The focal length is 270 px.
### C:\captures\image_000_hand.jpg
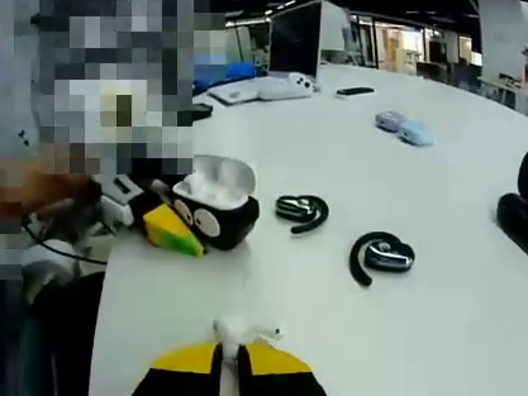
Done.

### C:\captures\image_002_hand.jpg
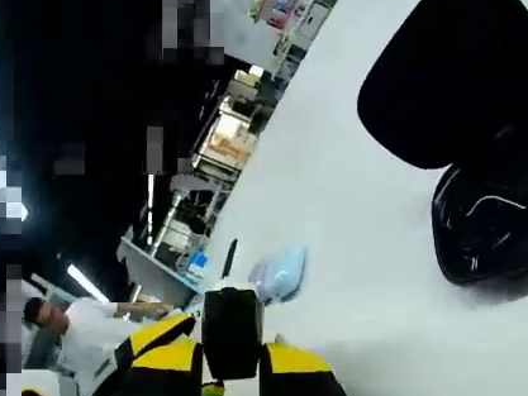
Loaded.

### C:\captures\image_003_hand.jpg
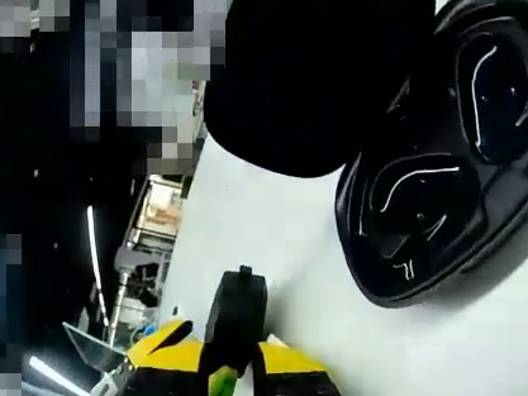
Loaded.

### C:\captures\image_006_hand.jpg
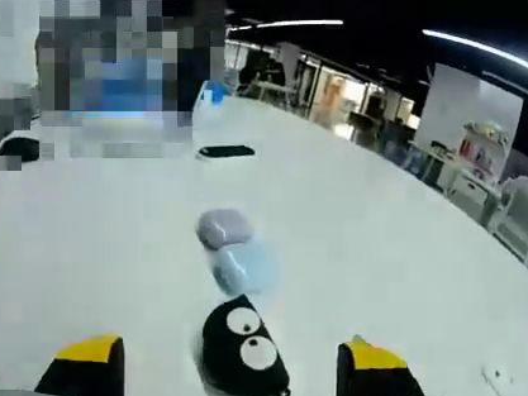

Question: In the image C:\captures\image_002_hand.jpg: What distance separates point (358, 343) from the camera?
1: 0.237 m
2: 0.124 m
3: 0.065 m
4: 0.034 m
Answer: 2: 0.124 m

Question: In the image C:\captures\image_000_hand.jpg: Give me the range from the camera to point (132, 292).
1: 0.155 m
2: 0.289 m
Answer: 1: 0.155 m

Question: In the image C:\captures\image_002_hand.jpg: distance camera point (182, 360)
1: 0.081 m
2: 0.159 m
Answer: 1: 0.081 m

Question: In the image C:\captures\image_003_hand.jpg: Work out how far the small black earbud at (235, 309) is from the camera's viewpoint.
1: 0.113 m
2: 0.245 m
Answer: 1: 0.113 m

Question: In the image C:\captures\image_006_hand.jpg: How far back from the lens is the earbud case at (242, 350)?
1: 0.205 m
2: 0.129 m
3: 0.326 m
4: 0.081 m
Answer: 2: 0.129 m

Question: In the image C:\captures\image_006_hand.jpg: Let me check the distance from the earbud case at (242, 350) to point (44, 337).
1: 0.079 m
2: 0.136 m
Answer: 2: 0.136 m

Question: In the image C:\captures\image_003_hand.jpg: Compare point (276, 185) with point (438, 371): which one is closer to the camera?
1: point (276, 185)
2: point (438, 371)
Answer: 2: point (438, 371)

